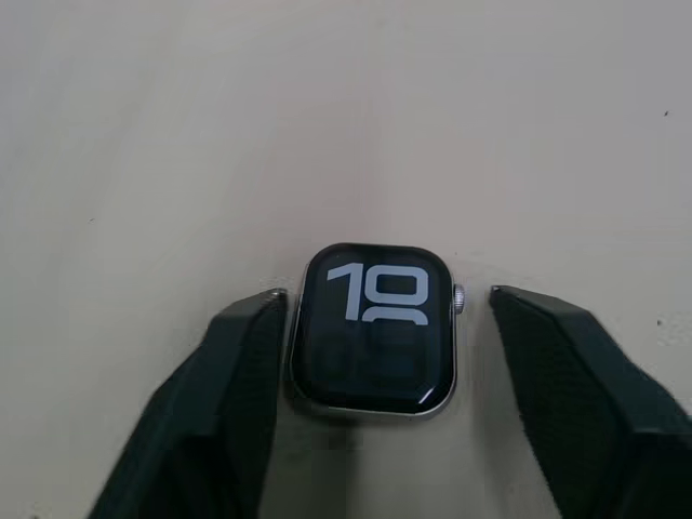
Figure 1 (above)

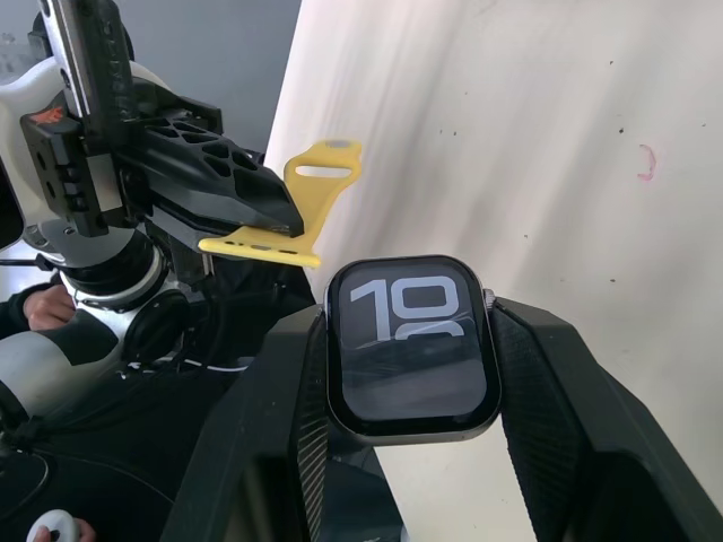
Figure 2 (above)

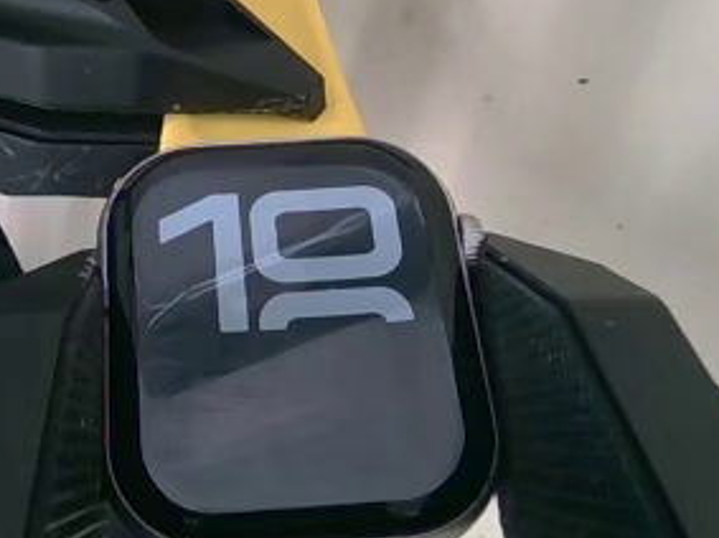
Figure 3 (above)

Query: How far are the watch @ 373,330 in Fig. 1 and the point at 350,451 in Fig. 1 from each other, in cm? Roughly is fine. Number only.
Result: 3
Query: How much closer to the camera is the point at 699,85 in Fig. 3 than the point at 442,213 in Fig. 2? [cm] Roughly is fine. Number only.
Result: 9
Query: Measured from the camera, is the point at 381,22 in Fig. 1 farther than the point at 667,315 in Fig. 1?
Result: yep
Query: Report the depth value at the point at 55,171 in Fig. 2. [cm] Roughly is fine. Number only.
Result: 13
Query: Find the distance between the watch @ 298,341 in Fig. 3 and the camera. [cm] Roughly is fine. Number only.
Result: 9
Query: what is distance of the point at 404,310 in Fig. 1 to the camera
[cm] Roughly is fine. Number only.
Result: 10
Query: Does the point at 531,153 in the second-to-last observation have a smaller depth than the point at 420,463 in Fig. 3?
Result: nope
